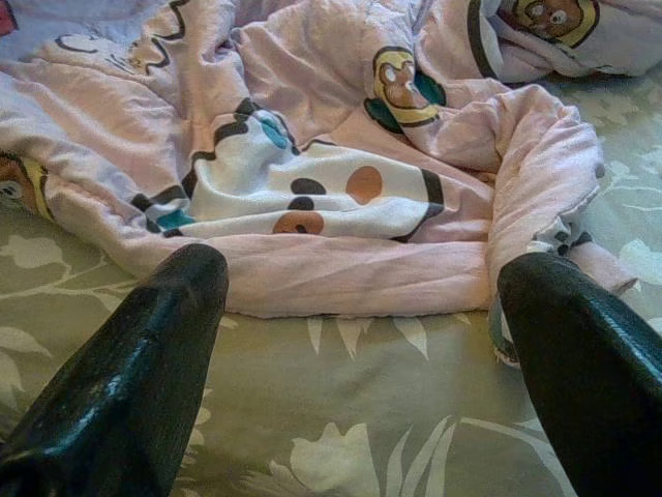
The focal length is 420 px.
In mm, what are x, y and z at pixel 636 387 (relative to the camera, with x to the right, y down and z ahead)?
(42, 19, 58)

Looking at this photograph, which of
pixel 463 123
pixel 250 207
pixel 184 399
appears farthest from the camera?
pixel 463 123

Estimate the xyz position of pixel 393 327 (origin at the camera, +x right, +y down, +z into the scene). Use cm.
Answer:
(3.6, 4.9, 25.9)

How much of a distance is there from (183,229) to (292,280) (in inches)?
2.84

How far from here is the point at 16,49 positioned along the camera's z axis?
0.36 meters

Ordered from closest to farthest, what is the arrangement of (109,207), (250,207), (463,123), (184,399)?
(184,399) < (109,207) < (250,207) < (463,123)

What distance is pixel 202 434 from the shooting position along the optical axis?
24.5cm

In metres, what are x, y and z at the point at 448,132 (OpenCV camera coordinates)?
(0.085, -0.088, 0.316)

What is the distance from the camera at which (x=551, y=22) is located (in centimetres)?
37.6

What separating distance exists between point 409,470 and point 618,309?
200mm

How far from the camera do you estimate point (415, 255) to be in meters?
0.26

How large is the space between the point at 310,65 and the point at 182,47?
0.331 ft

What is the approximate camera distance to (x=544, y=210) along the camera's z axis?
235 mm

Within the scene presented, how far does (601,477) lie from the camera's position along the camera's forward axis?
6.7cm

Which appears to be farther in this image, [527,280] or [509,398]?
[509,398]

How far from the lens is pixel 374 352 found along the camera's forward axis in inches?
9.94

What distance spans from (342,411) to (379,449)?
2.9 centimetres

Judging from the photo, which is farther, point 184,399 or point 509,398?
point 509,398

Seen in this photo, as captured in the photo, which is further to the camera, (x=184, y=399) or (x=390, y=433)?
(x=390, y=433)

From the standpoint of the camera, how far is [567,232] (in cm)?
22.4

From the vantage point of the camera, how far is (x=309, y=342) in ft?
0.83

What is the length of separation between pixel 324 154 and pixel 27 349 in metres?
0.23

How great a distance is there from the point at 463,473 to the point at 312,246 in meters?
0.15
